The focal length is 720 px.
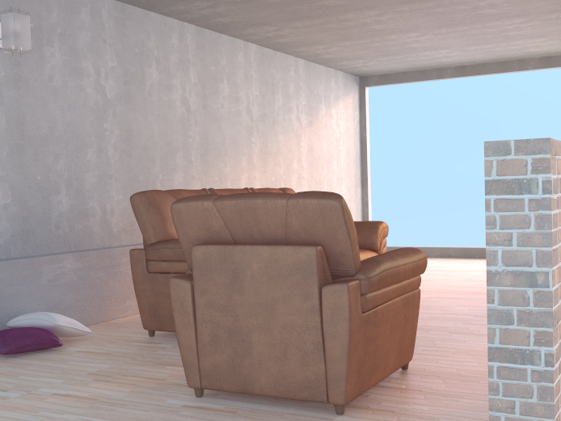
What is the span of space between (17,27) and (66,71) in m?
0.62

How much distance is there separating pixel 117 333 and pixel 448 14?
396 cm

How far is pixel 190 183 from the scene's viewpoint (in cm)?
656

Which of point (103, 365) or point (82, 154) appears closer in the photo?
point (103, 365)

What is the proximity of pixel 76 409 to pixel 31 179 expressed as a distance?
2311mm

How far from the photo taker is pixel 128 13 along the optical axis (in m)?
5.91

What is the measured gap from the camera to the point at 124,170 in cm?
583

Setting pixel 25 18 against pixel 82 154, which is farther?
pixel 82 154

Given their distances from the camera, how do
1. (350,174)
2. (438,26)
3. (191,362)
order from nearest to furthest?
(191,362) < (438,26) < (350,174)

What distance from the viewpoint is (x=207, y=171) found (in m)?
6.78

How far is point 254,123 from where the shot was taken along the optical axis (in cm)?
750

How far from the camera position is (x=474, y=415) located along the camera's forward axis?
282cm

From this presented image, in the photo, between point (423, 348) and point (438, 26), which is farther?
point (438, 26)

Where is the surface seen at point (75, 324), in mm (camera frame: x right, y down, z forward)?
(-1303, 728, 4637)

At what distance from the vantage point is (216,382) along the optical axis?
3.16m

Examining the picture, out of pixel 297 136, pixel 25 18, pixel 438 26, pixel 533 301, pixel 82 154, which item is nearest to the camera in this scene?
pixel 533 301

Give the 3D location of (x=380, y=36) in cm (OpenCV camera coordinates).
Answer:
(102, -176, 728)

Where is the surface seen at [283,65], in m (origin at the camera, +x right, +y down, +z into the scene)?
(0.04, -1.61, 8.04)

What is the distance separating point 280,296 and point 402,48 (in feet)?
18.2

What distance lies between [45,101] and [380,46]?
12.8 feet

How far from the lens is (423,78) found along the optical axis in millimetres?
9369

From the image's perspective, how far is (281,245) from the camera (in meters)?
2.93

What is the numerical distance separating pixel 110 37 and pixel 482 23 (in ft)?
11.2
